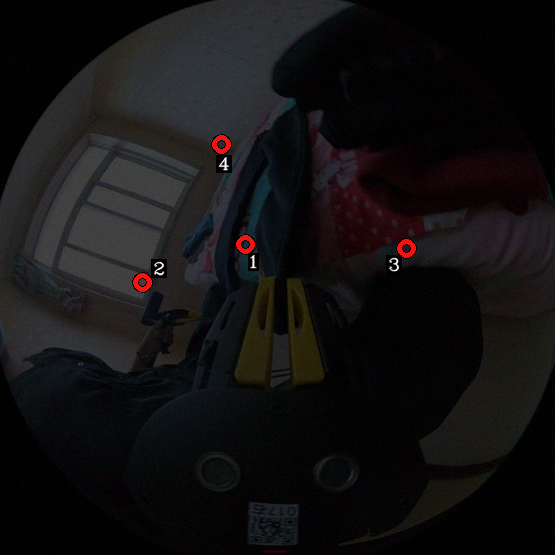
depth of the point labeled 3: 15.5 cm
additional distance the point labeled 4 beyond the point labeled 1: 134.9 cm
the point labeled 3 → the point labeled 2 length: 256.5 cm
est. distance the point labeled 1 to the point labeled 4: 254.0 cm
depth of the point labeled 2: 176.2 cm
